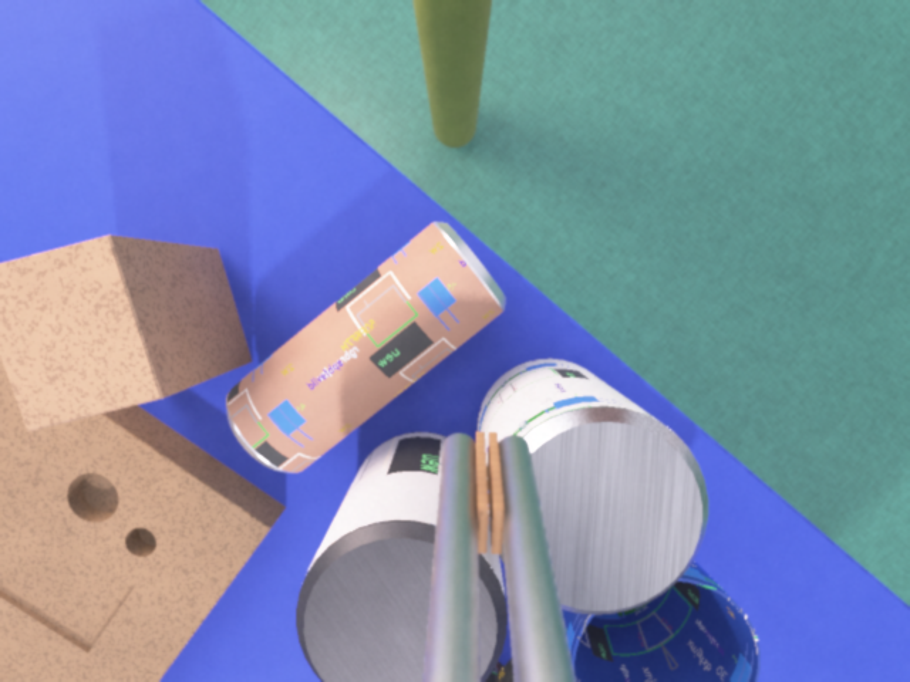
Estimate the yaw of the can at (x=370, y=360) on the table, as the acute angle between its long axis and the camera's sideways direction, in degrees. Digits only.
39
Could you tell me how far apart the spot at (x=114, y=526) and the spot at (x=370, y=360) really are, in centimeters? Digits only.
16.6
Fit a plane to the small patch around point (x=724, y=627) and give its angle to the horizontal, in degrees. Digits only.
86
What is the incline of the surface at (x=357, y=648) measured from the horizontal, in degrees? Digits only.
0
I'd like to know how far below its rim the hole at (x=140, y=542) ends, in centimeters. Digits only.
1.1
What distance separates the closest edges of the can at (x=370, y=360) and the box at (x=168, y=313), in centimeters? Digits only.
0.7
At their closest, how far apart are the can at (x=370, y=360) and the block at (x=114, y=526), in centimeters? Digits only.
3.5
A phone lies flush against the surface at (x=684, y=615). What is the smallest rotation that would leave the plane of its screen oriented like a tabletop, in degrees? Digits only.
81
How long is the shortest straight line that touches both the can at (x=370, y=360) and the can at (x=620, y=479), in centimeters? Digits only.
2.9
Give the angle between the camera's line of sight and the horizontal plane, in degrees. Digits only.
83
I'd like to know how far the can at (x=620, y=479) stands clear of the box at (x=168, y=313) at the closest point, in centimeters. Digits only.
12.4
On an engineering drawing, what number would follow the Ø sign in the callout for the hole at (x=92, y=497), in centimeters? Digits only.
2.6
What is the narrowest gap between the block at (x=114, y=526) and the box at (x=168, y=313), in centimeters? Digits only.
1.6
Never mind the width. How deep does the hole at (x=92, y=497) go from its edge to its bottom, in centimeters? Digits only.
1.1
